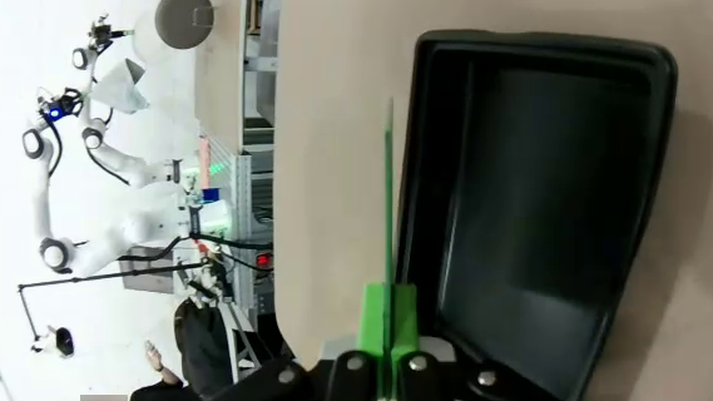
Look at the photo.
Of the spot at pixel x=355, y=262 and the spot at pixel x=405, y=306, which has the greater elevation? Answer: the spot at pixel x=405, y=306
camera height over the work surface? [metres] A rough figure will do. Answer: ~0.17 metres
